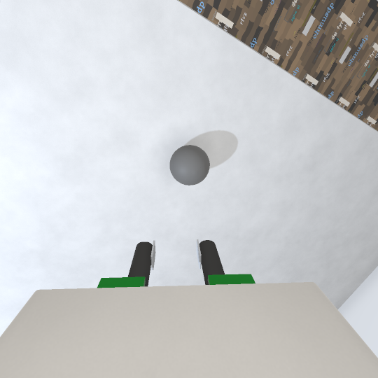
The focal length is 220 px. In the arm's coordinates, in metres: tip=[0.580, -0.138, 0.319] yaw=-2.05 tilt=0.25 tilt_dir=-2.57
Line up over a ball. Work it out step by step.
Ball: pixel (190, 164)
Spot straight below the gripper: (140, 144)
Gap right in the image ≈ 0.068 m
Gap up in the image ≈ -0.020 m
Image right, in the arm's axes = (cos(yaw), sin(yaw)) = (cos(-2.05), sin(-2.05)) = (-0.461, -0.887)
Image up, in the arm's axes = (-sin(yaw), cos(yaw)) = (0.887, -0.461)
Move = gap right × image right + gap up × image up = 0.068 × (-0.461, -0.887) + (-0.020) × (0.887, -0.461) = (-0.049, -0.051) m
New position = tip + move = (0.580, -0.138) + (-0.049, -0.051) = (0.531, -0.189) m
Distance to move = √((-0.049)² + (-0.051)²) = 0.071 m
Lined up already (within 0.02 m)? 0.071 ≥ 0.02, so no
